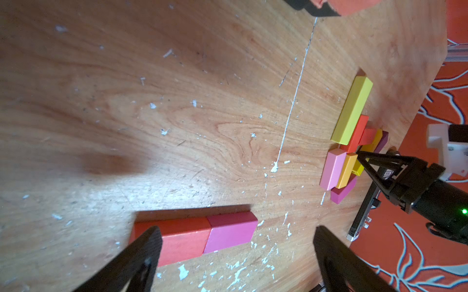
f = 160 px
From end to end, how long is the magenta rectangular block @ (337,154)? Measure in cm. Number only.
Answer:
6.6
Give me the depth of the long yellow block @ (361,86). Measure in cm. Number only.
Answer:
21.9
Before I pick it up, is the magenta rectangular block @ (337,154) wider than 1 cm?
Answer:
Yes.
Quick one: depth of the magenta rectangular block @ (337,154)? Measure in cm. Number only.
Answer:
24.4
